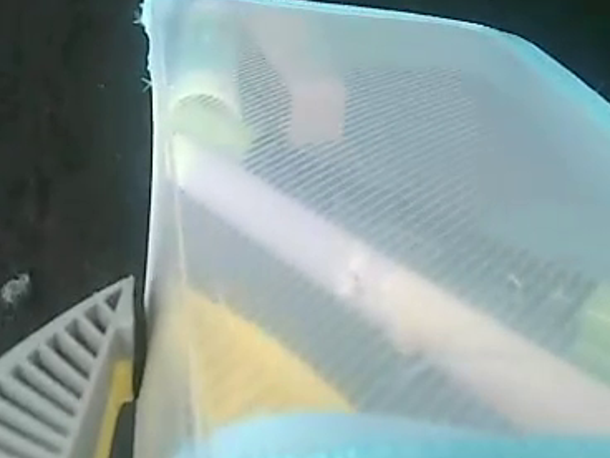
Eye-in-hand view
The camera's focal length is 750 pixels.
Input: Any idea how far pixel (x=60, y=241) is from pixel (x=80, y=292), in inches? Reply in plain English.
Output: Looks like 0.9 inches.
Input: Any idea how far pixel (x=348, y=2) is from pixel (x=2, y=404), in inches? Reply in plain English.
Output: Looks like 9.5 inches.
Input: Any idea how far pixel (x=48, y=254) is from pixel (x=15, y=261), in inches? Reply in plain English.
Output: Looks like 0.6 inches.
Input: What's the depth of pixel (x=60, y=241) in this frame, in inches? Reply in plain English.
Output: Roughly 12.1 inches.
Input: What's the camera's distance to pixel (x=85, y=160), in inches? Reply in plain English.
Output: Depth: 12.0 inches.
